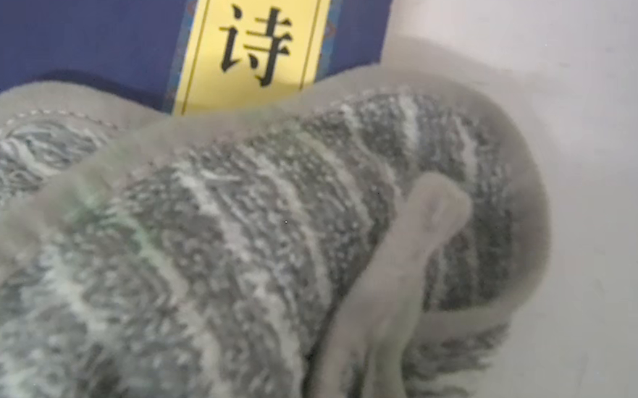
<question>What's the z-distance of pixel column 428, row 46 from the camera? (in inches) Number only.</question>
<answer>4.7</answer>
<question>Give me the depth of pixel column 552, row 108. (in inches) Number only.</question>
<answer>4.7</answer>
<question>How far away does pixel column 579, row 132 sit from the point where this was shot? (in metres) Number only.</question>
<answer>0.120</answer>
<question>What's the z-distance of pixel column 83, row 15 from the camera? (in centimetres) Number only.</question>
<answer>11.7</answer>
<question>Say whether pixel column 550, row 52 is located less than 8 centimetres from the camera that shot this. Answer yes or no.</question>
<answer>No.</answer>
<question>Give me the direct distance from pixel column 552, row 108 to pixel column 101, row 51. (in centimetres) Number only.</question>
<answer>10.9</answer>
